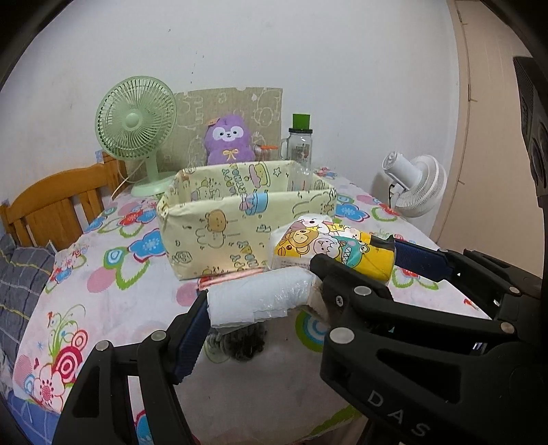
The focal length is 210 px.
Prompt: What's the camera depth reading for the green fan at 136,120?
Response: 340 mm

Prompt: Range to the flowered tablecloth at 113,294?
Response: 205 mm

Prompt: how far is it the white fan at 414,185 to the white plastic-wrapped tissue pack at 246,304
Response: 850 mm

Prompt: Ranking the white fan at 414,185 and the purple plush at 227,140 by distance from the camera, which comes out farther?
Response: The white fan

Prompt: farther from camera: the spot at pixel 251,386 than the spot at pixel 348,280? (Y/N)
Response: Y

